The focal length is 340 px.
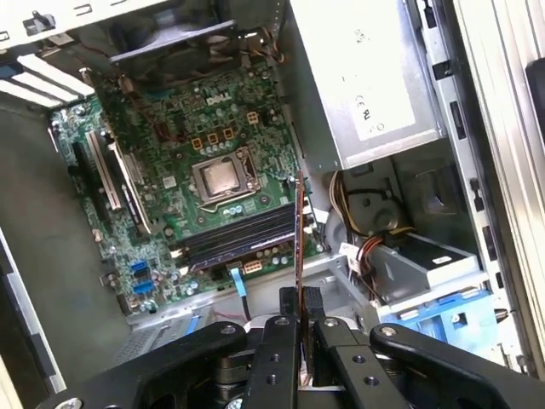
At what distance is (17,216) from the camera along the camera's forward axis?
0.28 meters

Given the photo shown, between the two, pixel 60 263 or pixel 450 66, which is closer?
pixel 450 66

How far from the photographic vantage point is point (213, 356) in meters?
0.10

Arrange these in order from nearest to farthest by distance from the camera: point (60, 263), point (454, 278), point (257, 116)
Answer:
1. point (454, 278)
2. point (60, 263)
3. point (257, 116)

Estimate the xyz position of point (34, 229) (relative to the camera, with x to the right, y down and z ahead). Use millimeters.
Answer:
(-208, 19, 290)

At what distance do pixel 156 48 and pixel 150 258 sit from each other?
0.769ft

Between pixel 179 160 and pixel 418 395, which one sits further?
pixel 179 160

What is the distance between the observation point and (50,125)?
0.36 meters

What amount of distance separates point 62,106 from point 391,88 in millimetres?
338

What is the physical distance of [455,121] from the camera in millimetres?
236

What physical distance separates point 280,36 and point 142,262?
0.27 metres

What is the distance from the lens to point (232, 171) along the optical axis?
374mm

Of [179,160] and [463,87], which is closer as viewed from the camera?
[463,87]

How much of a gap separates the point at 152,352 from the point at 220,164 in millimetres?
291

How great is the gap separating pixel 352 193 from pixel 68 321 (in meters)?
0.32

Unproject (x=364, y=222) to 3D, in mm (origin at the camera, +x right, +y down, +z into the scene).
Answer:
(109, 18, 402)

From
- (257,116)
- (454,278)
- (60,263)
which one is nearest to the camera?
(454,278)

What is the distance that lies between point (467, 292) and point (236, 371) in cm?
21.4

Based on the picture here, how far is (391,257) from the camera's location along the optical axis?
319mm

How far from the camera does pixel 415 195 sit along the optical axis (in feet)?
1.19

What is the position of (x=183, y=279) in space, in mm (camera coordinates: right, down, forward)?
(-103, 81, 387)

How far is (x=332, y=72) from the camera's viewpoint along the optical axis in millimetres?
236

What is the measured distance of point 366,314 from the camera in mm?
284
